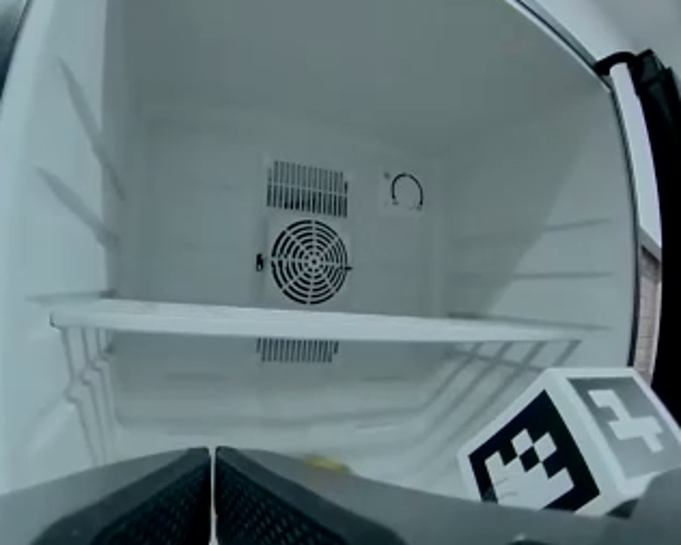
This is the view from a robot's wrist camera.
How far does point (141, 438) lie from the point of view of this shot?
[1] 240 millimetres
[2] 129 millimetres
1
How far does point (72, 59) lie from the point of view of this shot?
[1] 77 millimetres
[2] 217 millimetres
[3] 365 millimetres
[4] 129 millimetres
1
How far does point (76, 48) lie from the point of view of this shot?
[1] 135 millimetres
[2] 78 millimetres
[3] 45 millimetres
2
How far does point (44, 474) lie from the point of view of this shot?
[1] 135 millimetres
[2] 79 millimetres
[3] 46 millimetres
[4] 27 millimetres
2
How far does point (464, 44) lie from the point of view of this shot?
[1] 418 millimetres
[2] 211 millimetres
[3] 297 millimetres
2
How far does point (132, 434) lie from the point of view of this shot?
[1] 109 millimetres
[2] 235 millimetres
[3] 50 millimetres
2
